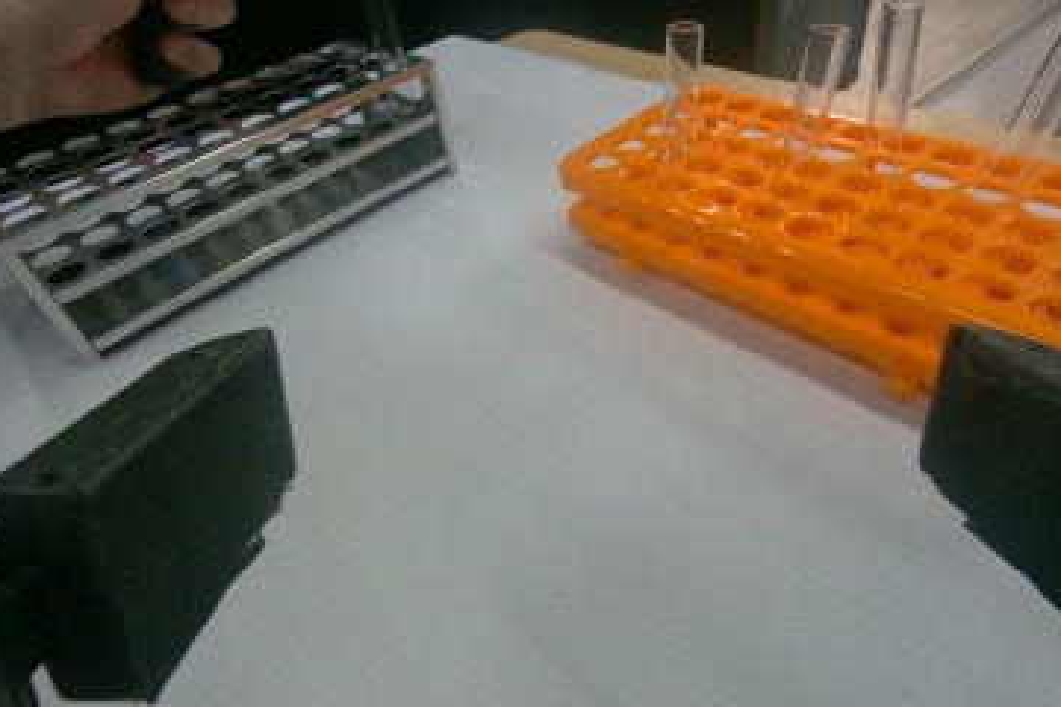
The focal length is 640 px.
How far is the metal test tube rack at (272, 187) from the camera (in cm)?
33.0
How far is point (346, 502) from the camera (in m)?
0.24
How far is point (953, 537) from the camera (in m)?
0.21
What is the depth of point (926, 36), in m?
2.41
